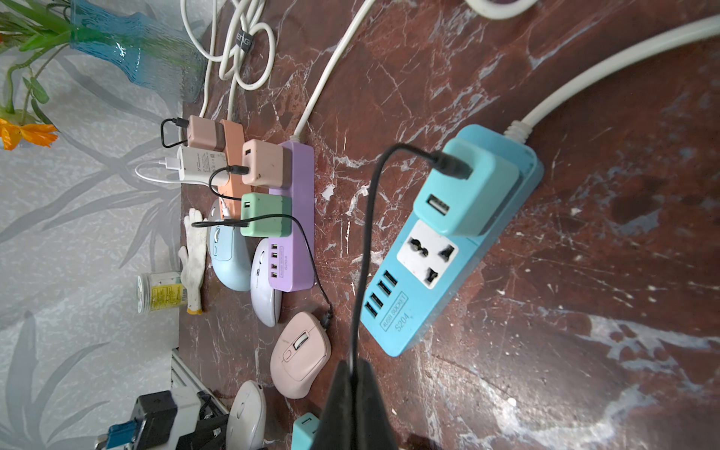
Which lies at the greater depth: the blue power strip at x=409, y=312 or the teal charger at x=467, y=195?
the blue power strip

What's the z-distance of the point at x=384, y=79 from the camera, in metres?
about 0.237 m

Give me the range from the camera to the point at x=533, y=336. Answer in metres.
about 0.159 m

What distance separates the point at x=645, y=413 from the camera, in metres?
about 0.128 m

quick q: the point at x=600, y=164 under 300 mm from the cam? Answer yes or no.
yes

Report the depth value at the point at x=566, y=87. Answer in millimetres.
about 144 mm

